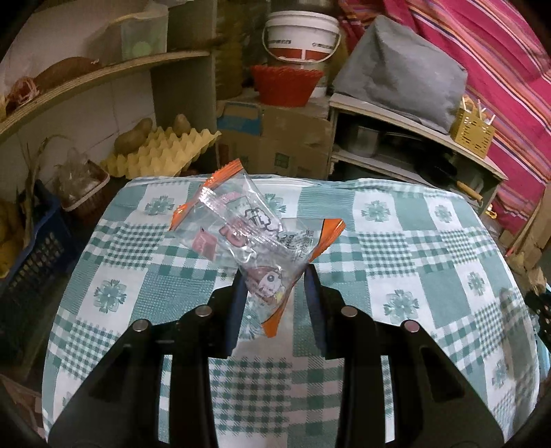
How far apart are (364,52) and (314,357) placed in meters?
0.897

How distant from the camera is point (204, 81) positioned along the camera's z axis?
0.506 meters

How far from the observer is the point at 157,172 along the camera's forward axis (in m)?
0.427

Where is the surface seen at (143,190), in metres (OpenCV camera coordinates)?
(-0.216, -0.049, 0.298)

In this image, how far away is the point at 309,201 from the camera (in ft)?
0.962

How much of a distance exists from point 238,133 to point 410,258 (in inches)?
22.72

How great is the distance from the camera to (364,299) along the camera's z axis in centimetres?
19.4

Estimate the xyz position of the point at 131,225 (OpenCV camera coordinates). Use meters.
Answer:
(-0.199, 0.008, 0.246)

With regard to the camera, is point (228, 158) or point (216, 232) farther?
point (228, 158)

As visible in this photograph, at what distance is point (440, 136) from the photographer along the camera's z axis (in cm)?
50.1

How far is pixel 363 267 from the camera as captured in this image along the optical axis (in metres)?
0.222

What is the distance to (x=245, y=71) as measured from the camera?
0.731 meters

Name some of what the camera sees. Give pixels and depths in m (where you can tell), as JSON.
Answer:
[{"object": "green checked tablecloth", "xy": [395, 254], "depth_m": 0.238}, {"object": "cardboard box", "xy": [286, 138], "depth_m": 0.580}, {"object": "white bucket", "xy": [301, 33]}]

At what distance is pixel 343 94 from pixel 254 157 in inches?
18.39

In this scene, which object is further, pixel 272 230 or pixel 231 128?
pixel 231 128

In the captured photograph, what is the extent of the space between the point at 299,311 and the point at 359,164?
673 mm

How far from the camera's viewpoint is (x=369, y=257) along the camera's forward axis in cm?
23.2

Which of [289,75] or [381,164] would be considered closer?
[289,75]
